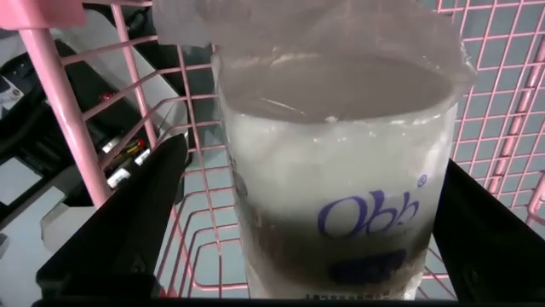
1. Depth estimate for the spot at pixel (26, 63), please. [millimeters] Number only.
573
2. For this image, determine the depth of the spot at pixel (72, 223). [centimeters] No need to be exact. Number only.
75
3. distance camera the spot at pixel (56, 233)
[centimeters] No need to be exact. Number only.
77
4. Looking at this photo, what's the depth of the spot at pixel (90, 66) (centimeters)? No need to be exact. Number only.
57
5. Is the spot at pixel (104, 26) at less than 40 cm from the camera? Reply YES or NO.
NO
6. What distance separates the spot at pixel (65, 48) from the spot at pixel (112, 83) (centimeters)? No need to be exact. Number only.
10
